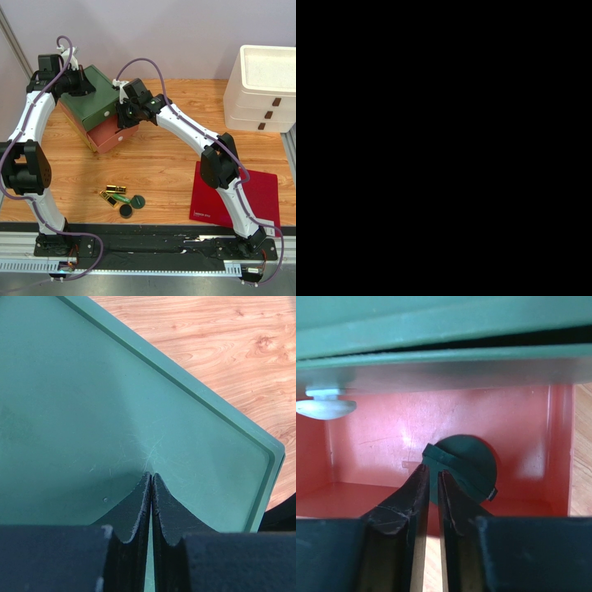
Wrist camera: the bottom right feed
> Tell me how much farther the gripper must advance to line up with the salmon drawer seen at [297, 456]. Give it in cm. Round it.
5 centimeters.
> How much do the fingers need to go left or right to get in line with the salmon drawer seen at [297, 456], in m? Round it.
Left by 0.11 meters.
